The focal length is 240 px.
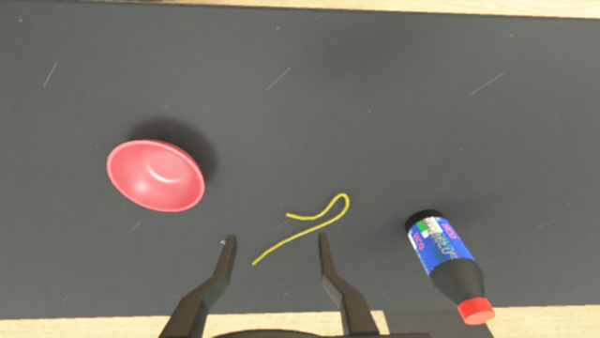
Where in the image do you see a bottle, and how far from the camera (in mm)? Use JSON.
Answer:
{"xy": [449, 265], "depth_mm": 268}

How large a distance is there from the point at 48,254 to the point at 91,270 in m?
0.062

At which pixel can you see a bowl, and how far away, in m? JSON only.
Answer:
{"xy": [156, 175], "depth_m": 0.276}

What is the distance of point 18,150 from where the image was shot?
0.255m

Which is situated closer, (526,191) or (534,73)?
(534,73)

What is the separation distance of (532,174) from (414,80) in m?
0.221

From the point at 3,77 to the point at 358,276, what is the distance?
0.513 m

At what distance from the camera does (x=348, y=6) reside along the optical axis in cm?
86.6

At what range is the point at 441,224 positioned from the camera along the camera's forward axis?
0.310 metres

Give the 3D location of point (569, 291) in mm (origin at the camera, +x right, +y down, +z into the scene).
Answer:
(563, 256, 494)

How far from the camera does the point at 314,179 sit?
0.964 ft

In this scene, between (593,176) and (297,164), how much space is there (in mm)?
386

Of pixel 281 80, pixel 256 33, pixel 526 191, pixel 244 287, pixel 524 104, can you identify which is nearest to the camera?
pixel 256 33

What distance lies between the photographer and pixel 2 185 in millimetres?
282

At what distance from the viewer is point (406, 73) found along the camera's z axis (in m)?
0.223

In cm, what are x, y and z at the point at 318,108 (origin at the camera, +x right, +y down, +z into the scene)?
(1.9, -6.1, 24.0)

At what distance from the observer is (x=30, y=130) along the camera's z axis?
24.3 centimetres

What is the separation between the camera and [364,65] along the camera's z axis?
217 millimetres

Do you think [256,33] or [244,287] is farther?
[244,287]
